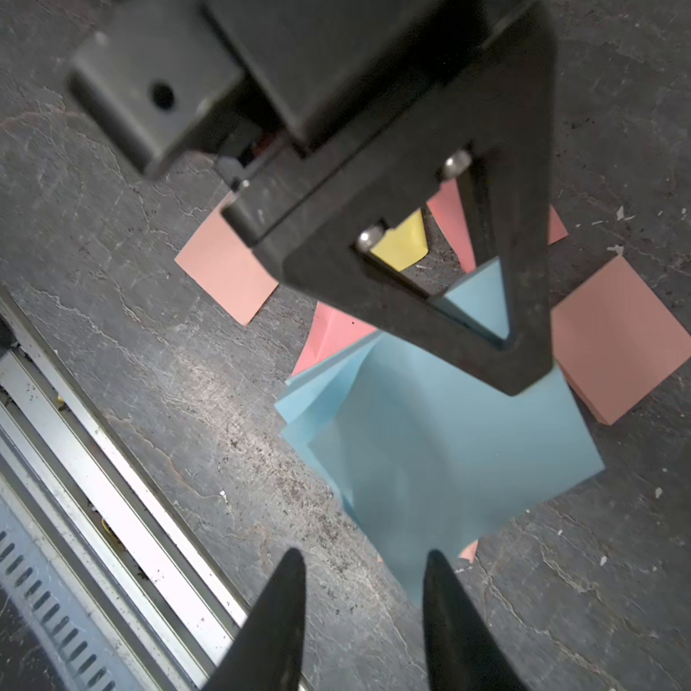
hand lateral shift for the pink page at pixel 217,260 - 12 cm to the left
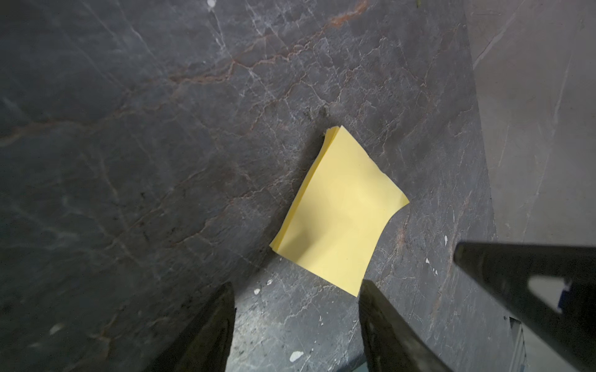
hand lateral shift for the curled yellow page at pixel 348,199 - 3 cm to the right
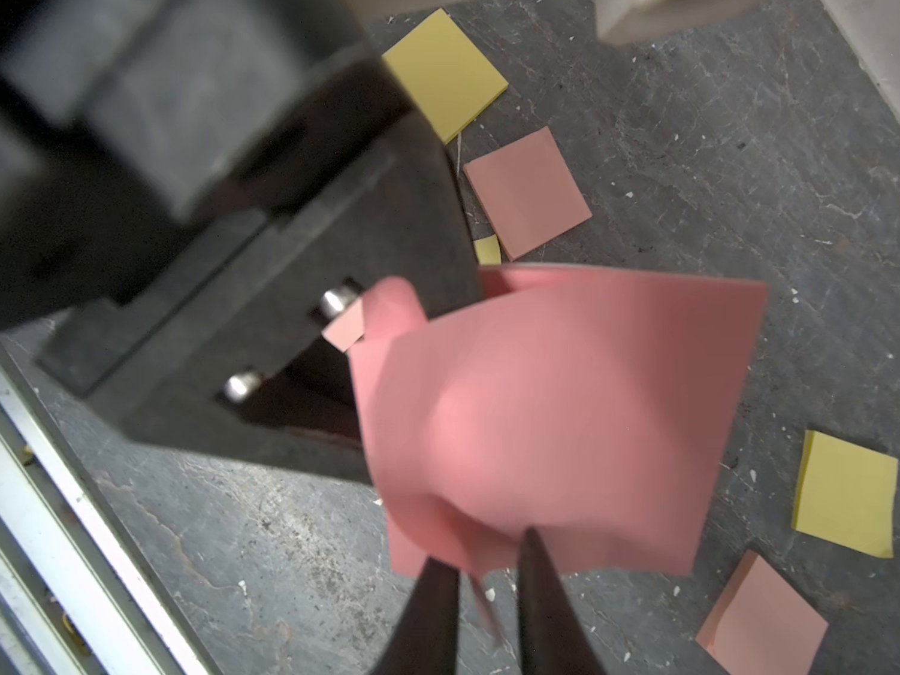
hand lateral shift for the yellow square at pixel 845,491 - 29 cm to the right
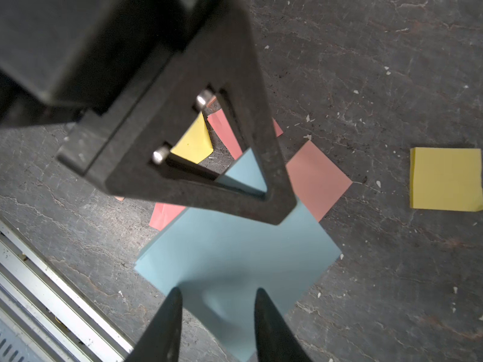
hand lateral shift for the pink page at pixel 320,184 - 13 cm to the right
